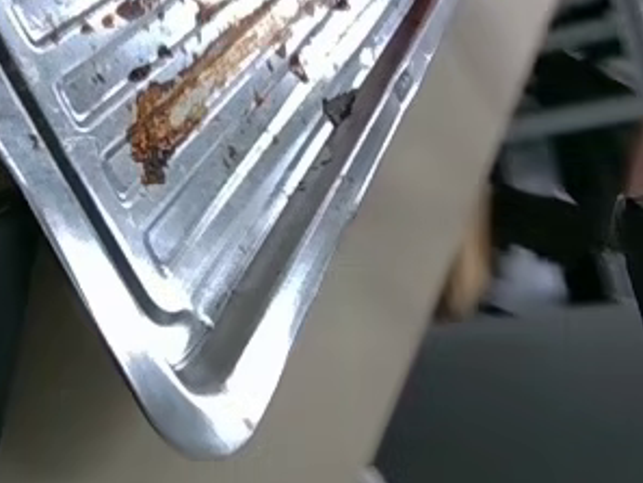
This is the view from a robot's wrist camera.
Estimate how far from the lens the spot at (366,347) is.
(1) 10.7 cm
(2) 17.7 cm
(2)
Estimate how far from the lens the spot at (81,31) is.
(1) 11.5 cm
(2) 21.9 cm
(1)
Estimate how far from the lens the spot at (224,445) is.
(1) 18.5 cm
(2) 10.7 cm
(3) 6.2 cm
(2)
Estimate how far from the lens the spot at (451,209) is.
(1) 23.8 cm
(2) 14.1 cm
(1)
